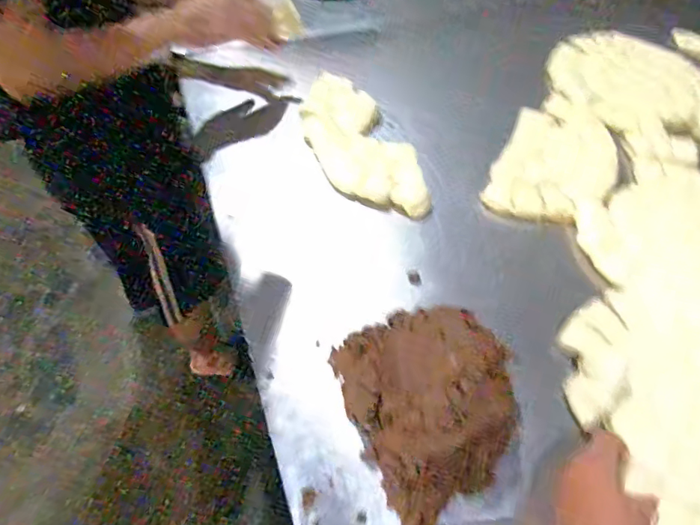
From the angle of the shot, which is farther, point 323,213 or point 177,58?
point 177,58

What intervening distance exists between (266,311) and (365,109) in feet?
1.267

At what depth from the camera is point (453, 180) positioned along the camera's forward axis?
806 mm

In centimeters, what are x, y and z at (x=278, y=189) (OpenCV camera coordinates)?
(-10.6, -11.0, 76.0)

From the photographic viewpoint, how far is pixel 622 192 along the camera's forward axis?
0.765m

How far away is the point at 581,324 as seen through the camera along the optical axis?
24.46 inches

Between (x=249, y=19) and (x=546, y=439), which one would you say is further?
(x=249, y=19)

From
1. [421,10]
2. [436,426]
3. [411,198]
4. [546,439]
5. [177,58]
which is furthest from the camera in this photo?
[421,10]

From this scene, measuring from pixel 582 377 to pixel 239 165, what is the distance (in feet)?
1.806

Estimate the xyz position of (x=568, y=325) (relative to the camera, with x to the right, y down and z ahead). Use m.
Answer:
(0.271, 0.078, 0.630)

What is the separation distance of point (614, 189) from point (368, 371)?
19.39 inches

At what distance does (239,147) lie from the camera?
2.620 ft

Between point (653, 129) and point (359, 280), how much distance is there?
1.924 feet

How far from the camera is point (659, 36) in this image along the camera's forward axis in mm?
1035

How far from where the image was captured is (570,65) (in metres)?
0.934

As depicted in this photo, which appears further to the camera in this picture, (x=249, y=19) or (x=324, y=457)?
(x=249, y=19)

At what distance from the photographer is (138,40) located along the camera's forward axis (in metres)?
0.773

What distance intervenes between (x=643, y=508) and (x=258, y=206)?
0.578 meters

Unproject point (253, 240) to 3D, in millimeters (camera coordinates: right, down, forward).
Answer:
(-134, -31, 718)

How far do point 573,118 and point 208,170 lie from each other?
616mm

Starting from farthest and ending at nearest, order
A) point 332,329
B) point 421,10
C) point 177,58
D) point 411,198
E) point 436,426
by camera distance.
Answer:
point 421,10 → point 177,58 → point 411,198 → point 332,329 → point 436,426

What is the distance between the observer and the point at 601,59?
94.0 centimetres

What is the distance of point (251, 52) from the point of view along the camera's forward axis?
89.1 cm
